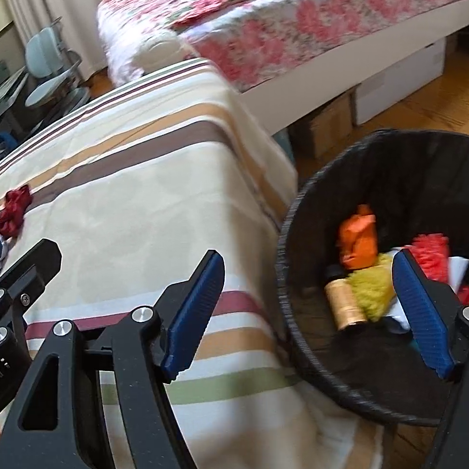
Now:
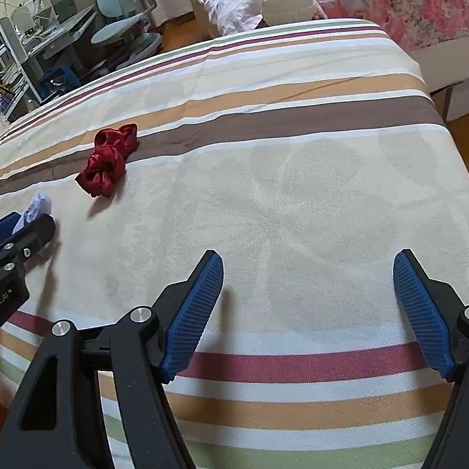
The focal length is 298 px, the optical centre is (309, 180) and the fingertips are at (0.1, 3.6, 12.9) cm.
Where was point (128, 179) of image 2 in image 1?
[24, 224]
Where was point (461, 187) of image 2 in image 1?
[202, 190]
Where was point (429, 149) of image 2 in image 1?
[190, 163]
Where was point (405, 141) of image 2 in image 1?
[175, 161]
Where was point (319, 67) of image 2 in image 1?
[143, 114]
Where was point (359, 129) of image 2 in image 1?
[151, 159]
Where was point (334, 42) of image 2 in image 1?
[162, 88]
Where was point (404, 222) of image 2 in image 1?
[153, 225]
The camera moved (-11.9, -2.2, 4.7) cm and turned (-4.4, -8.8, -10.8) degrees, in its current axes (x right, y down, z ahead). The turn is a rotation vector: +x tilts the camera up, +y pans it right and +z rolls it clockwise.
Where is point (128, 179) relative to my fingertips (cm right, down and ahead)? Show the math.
Same point in image 1: (24, 224)
Lens distortion: too large to triangulate
Depth ≈ 17.9 cm
Right of the camera ≈ -12.6 cm
Down from the camera ≈ 0.0 cm
From the fingertips = (right, down, depth) − fingertips = (-12.6, 0.0, 17.9) − (0.1, 3.6, 12.9) = (-12.7, -3.6, 5.0) cm
Between the fingers? no
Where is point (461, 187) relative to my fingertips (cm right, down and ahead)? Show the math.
Same point in image 1: (202, 190)
Lens distortion: too large to triangulate
Depth ≈ 14.6 cm
Right of the camera ≈ 8.2 cm
Down from the camera ≈ 0.4 cm
From the fingertips = (right, down, depth) − fingertips = (8.2, 0.4, 14.6) − (0.1, 3.6, 12.9) = (8.1, -3.2, 1.7) cm
Between the fingers? no
